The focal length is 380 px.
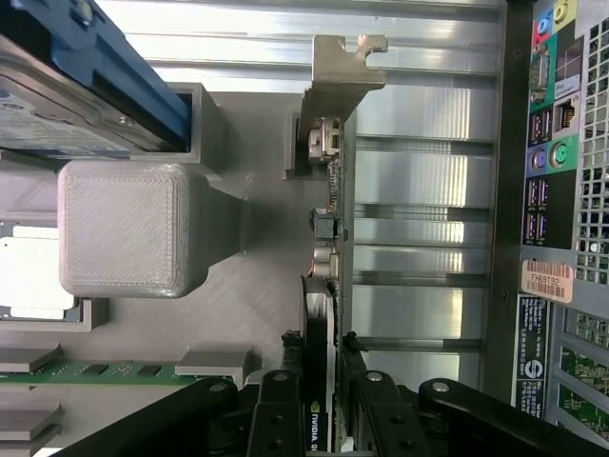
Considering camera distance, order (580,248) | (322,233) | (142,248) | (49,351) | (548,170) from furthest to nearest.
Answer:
(49,351) > (548,170) > (580,248) > (322,233) > (142,248)

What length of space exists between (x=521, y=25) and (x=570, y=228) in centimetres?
11.5

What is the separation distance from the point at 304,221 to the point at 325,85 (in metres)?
0.120

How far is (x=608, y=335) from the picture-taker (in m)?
0.166

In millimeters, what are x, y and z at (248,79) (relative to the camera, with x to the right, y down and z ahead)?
(-32, -90, 219)

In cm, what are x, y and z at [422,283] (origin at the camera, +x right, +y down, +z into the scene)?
(7.1, 3.0, 22.4)

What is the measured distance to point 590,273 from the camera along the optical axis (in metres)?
0.158

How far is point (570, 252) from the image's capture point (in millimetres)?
170

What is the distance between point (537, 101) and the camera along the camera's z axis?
7.61 inches

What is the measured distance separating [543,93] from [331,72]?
0.495 ft

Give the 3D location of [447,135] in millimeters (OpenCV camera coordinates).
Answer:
(85, -57, 221)

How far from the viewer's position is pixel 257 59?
218 millimetres

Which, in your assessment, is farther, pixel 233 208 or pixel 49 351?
pixel 49 351

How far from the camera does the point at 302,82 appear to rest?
0.719 feet

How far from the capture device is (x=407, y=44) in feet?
0.718

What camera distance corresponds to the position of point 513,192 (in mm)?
205

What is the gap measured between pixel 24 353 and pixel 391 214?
8.69 inches

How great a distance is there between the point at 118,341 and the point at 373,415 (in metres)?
0.183

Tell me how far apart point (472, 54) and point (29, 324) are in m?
0.295

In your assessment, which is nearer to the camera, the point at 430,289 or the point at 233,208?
the point at 233,208

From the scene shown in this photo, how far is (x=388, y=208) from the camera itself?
0.729ft

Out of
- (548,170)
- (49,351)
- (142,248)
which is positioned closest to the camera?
(142,248)

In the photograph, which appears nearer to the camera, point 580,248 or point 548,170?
point 580,248
